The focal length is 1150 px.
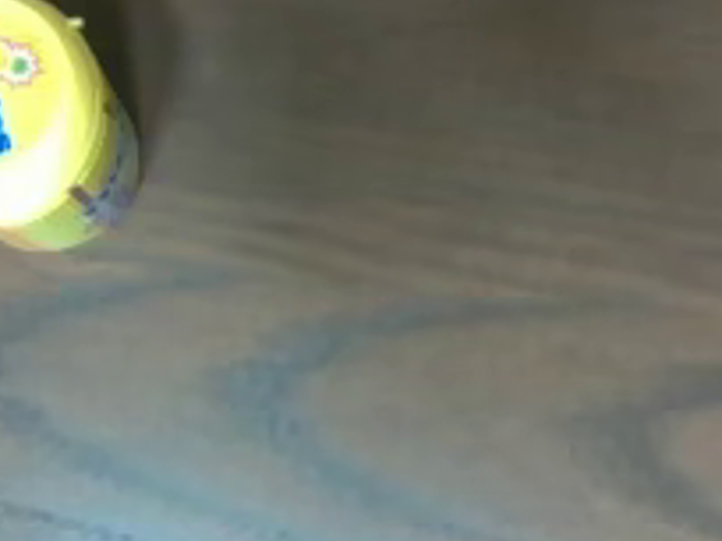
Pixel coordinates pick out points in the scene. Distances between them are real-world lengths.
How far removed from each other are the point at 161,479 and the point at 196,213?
0.08 m

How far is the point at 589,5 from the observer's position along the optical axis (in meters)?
0.36

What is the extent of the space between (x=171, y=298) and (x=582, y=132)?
134 millimetres

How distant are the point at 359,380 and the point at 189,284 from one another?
59 millimetres

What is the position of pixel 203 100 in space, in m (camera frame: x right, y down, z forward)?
(-0.049, -0.052, 0.351)

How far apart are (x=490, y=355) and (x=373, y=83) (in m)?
0.09

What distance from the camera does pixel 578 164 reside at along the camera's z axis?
357 mm

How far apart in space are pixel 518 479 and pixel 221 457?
0.289ft

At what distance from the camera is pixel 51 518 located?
1.107ft

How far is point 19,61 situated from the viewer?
0.26 metres

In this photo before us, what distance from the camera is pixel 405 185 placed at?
0.35 m

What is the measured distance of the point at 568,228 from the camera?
35.5 centimetres

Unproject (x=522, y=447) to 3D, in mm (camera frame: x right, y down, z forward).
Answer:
(46, 52, 349)

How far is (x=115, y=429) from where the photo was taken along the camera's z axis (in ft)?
1.12

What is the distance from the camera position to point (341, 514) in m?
0.34

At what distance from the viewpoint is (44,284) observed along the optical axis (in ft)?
1.12

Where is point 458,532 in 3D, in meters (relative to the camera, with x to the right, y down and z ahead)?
(0.027, 0.077, 0.345)

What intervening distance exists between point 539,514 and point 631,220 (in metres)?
0.09
